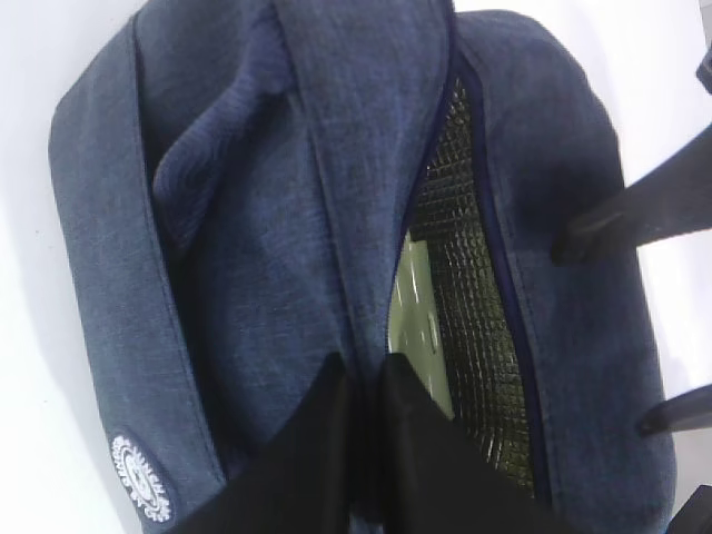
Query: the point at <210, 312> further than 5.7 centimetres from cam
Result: yep
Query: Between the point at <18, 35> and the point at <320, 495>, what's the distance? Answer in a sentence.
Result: Measured in 3D, the distance from the point at <18, 35> to the point at <320, 495> is 26.4 centimetres.
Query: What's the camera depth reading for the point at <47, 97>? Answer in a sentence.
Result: Along the camera's viewing axis, the point at <47, 97> is 25.3 centimetres out.
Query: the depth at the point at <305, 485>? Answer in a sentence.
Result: The distance between the lens and the point at <305, 485> is 7.1 centimetres.
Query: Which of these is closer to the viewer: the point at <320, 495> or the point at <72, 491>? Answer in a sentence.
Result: Measured from the camera, the closer of the point at <320, 495> and the point at <72, 491> is the point at <320, 495>.
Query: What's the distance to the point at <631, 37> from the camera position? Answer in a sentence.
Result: In camera coordinates, the point at <631, 37> has a depth of 59.2 centimetres.
